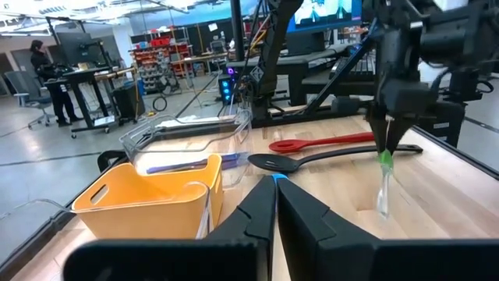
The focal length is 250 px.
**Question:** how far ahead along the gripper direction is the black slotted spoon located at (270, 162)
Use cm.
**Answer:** 36.9 cm

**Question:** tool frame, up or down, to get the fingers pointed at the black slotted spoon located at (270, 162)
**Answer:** down

